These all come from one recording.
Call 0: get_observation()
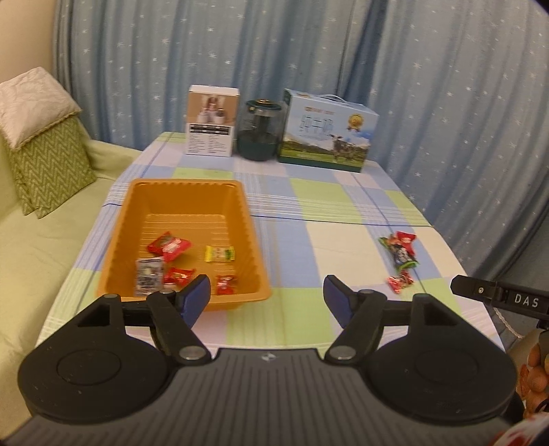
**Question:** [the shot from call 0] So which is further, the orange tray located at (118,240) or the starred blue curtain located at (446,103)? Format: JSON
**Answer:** {"result": "starred blue curtain"}

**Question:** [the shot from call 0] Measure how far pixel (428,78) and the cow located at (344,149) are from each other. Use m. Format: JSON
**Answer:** {"result_m": 0.480}

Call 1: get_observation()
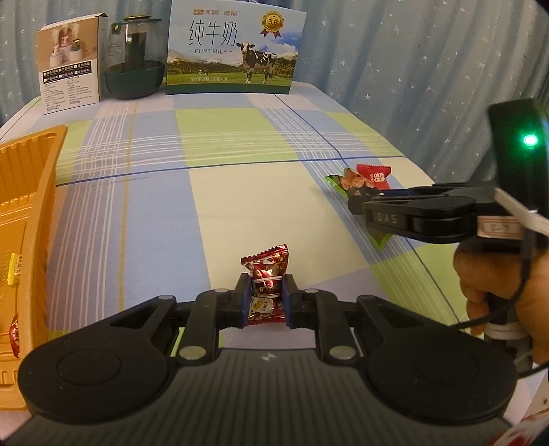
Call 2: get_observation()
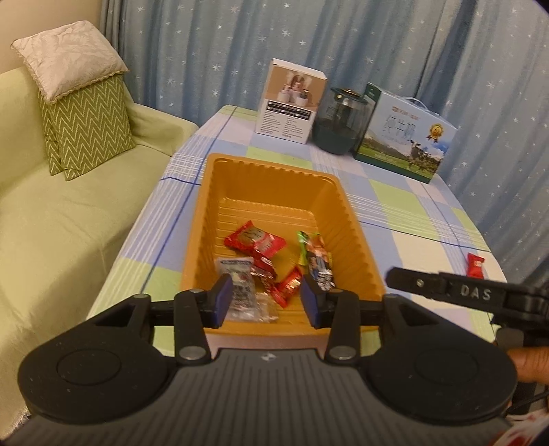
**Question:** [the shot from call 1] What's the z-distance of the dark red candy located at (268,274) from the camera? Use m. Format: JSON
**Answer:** {"result_m": 0.153}

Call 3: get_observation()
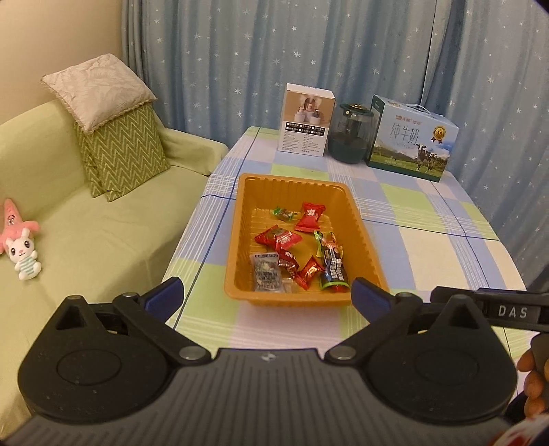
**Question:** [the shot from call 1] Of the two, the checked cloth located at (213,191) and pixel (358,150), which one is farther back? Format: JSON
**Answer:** {"result": "pixel (358,150)"}

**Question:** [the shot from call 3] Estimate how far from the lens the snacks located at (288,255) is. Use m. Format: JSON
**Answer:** {"result_m": 0.385}

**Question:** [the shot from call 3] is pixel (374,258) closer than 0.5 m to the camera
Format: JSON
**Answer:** {"result": true}

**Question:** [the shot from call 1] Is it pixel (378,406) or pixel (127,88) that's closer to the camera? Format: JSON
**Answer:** {"result": "pixel (378,406)"}

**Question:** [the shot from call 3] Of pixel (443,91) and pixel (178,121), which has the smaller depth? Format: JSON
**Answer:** {"result": "pixel (443,91)"}

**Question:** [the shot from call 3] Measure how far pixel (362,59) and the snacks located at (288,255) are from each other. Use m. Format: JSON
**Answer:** {"result_m": 0.844}

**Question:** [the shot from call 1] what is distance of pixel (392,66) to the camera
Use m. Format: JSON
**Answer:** {"result_m": 0.652}

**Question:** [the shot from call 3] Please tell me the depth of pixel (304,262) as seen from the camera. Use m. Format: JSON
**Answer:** {"result_m": 0.417}

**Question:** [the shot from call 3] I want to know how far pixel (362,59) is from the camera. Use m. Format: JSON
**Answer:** {"result_m": 0.797}

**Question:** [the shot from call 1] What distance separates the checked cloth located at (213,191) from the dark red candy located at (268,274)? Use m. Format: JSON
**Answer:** {"result_m": 0.139}

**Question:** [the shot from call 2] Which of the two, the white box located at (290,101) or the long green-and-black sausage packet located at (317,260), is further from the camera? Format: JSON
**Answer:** {"result": "white box"}

